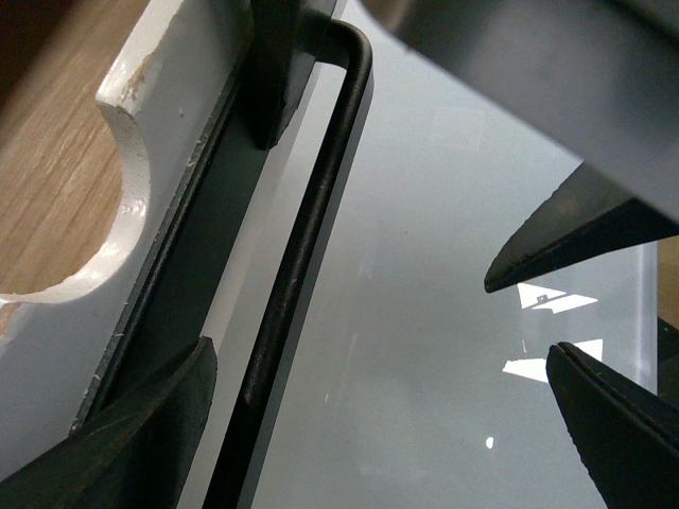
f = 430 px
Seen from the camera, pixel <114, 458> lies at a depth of 6.3 cm.
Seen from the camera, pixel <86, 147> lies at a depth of 17.1 cm.
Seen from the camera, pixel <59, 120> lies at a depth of 17.8 cm.
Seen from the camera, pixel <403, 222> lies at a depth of 29.1 cm.
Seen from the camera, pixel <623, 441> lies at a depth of 7.7 cm.
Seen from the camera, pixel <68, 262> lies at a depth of 15.3 cm.
